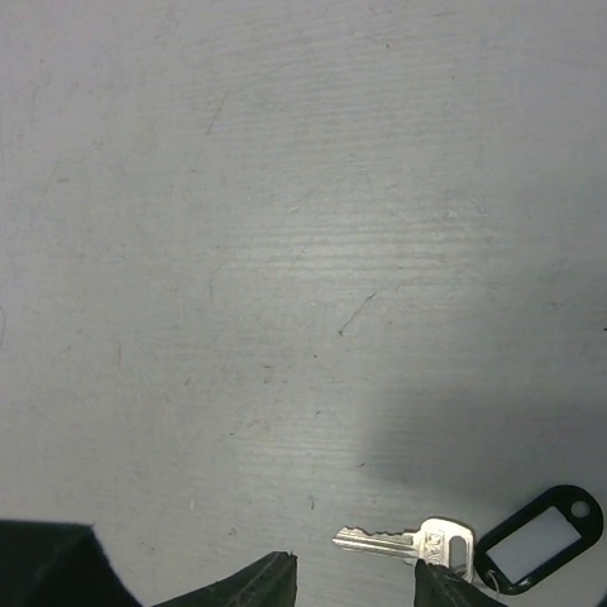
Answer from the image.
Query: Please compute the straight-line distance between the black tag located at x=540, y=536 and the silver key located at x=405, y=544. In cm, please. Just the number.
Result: 4.8
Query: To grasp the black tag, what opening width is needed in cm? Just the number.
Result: 2.2
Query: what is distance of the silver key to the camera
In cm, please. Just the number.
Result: 18.4
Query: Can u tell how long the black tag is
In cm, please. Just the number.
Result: 4.6
